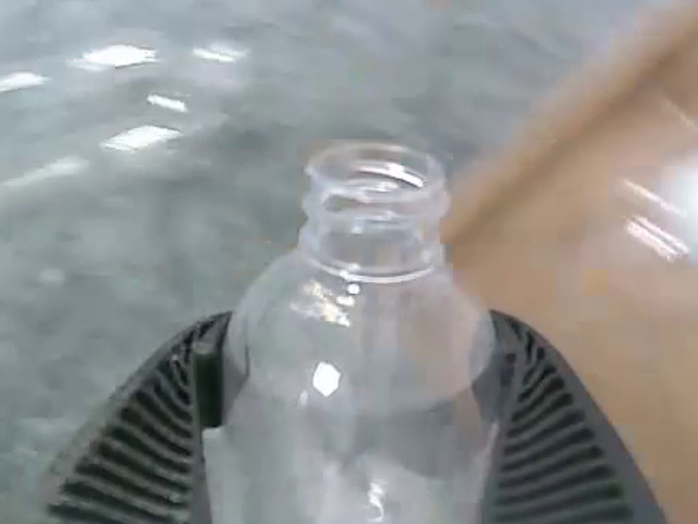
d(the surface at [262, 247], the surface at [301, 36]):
3.3 inches
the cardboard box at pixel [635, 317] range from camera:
10.7 inches
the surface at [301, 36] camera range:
11.1 inches
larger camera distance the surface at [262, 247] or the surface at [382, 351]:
the surface at [262, 247]
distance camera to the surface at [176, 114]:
10.6 inches
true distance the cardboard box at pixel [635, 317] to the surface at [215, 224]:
6.3 inches
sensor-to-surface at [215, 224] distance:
10.3 inches
